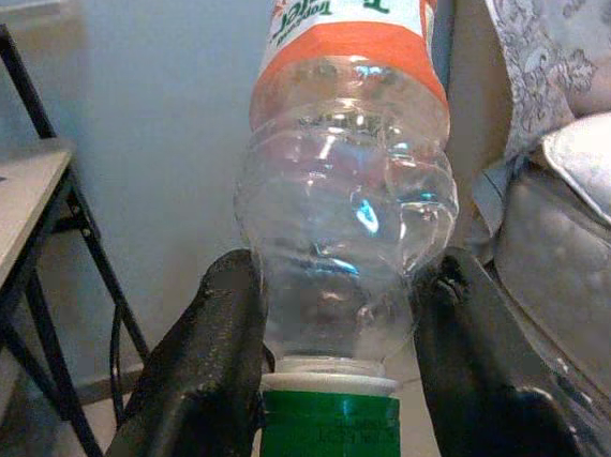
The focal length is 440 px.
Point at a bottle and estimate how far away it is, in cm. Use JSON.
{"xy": [346, 195], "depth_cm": 8.4}
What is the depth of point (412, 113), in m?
0.10
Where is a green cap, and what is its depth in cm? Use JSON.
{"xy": [332, 443], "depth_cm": 7.6}
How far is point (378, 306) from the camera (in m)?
0.08
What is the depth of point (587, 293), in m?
0.65
